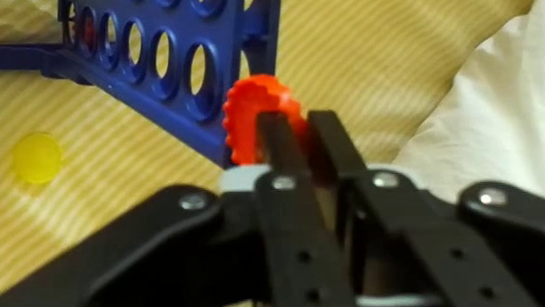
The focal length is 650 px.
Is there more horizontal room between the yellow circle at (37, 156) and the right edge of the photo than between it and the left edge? Yes
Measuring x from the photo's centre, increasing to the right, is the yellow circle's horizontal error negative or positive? Negative
